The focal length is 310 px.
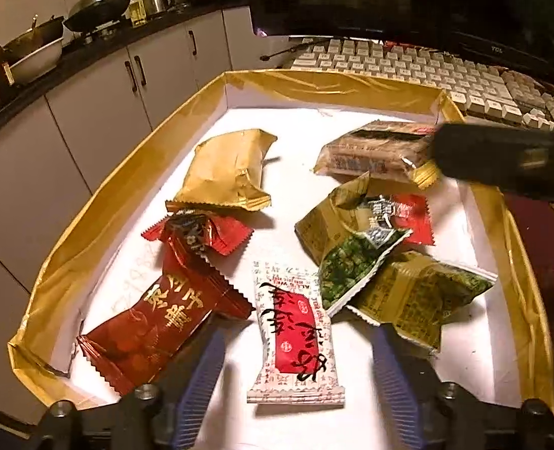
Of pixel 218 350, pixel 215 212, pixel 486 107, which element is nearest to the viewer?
pixel 218 350

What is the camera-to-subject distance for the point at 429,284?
0.389ft

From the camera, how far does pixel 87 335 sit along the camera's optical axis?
0.11 meters

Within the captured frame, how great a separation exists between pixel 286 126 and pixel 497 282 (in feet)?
0.72

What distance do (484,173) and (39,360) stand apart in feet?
0.62

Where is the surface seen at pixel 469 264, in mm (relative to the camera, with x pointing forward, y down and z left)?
(155, 21, -110)

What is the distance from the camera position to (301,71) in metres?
0.28

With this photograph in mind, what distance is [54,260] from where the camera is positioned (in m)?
0.13

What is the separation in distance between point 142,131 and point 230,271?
1.10 m

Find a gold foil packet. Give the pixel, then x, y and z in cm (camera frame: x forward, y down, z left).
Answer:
(225, 170), at (19.1, -3.4, 3.2)

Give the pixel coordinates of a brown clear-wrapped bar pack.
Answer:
[374, 152]

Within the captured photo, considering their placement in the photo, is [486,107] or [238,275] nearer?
[238,275]

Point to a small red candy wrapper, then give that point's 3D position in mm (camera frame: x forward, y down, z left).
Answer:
[199, 233], at (161, 4, 41)

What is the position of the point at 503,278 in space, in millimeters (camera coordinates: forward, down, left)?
(122, 24, -110)

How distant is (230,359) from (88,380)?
7.8cm

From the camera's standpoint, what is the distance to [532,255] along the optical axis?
0.16m

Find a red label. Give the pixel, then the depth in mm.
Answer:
[296,332], 124 mm

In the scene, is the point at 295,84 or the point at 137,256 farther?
the point at 295,84

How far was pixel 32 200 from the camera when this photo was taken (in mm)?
672

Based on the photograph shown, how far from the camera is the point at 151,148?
212mm

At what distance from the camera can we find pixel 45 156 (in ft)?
2.27
